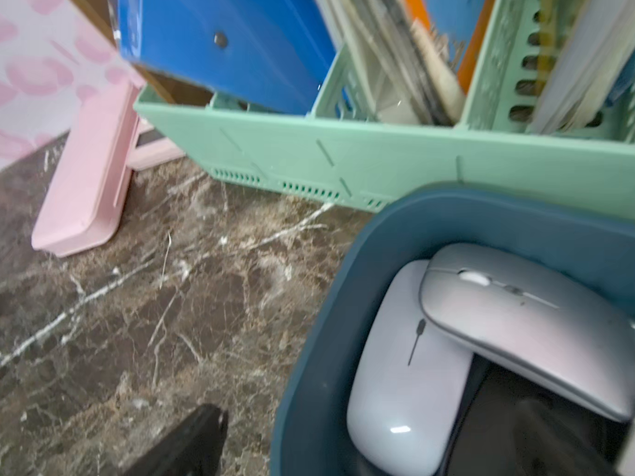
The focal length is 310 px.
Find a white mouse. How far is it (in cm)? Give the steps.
Pixel: (403, 373)
Edges: (361, 353), (465, 385)
Apparent size = √((465 − 361)² + (385 − 353)²) = 109 px
Physical size ≈ 5.8 cm
Distance = focal length × physical size / apparent size = 310 × 5.8 / 109 = 16.5 cm
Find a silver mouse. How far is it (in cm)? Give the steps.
Pixel: (528, 320)
Edges: (516, 372), (563, 276)
Apparent size = √((563 − 516)² + (372 − 276)²) = 107 px
Physical size ≈ 5.2 cm
Distance = focal length × physical size / apparent size = 310 × 5.2 / 107 = 15.1 cm
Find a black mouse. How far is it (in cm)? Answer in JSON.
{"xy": [489, 451], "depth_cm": 14.8}
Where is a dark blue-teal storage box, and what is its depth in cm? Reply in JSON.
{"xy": [322, 350], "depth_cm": 15.6}
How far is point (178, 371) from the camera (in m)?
0.242
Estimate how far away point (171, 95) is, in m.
0.217
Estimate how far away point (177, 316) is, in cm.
26.2
